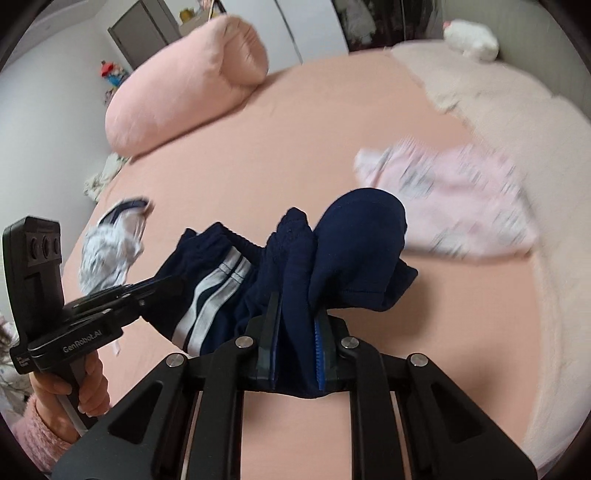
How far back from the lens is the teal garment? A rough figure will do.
I'd need a view that shows the teal garment, and this one doesn't.
